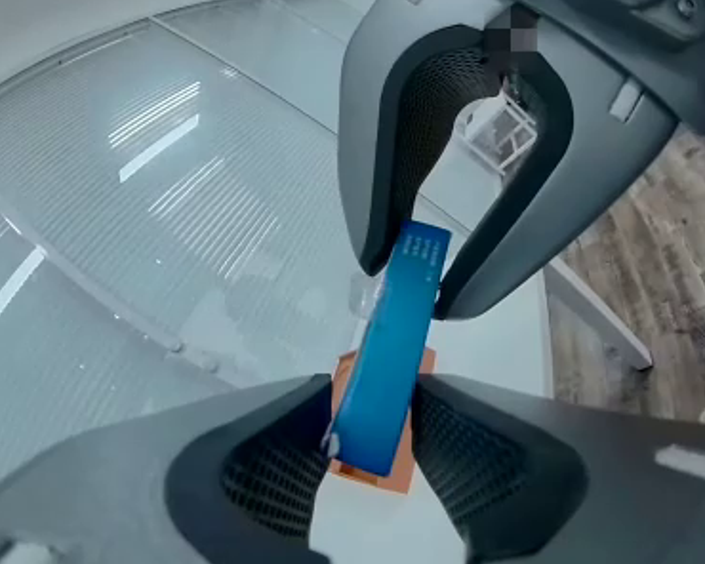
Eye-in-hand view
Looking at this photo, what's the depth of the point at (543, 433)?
0.055 metres
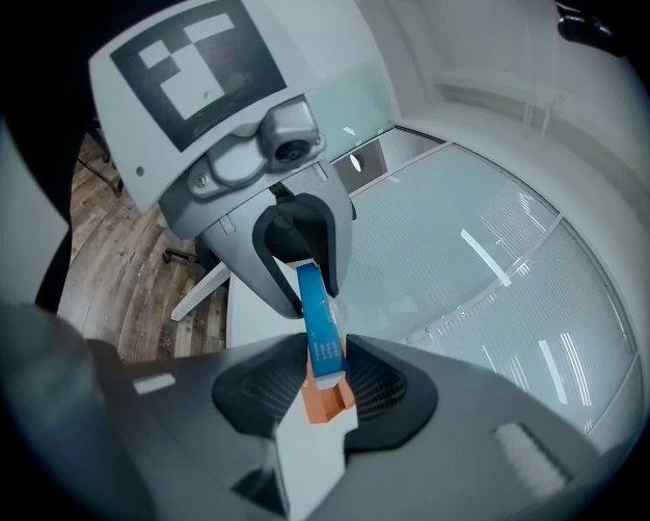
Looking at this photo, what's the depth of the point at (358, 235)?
1.056 metres
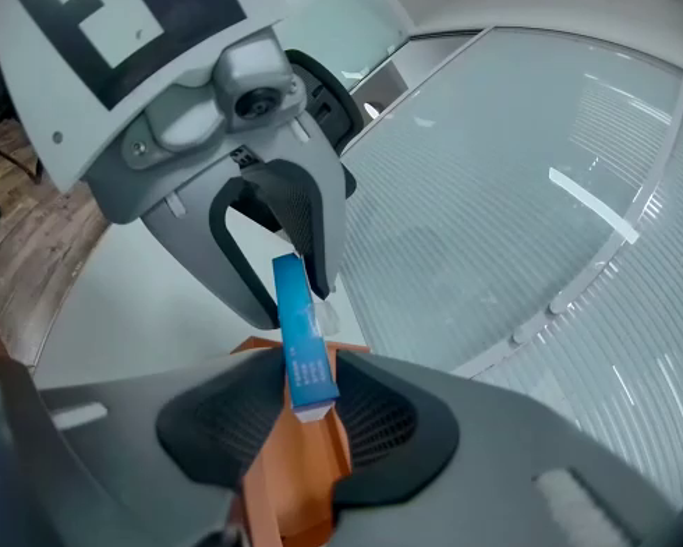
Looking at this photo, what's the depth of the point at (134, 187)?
0.065 metres
